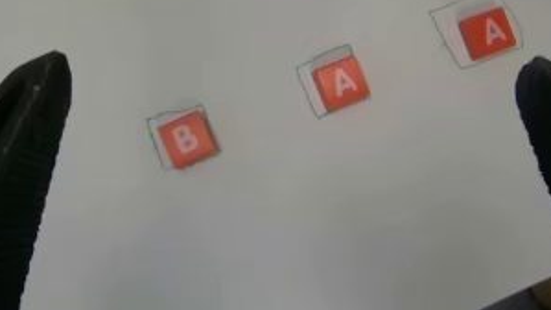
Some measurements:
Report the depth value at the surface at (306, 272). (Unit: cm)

From the lens, the surface at (306, 272) is about 41.5 centimetres away.

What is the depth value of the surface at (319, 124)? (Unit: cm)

The surface at (319, 124) appears at a camera distance of 41.8 centimetres.

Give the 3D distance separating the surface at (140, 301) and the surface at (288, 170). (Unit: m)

From the surface at (140, 301) to the surface at (288, 170) it is 0.131 metres.

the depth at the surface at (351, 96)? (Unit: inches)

The surface at (351, 96) has a depth from the camera of 16.2 inches.

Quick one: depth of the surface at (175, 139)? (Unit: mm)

From the lens, the surface at (175, 139) is about 389 millimetres away.

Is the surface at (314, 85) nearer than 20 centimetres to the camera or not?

no

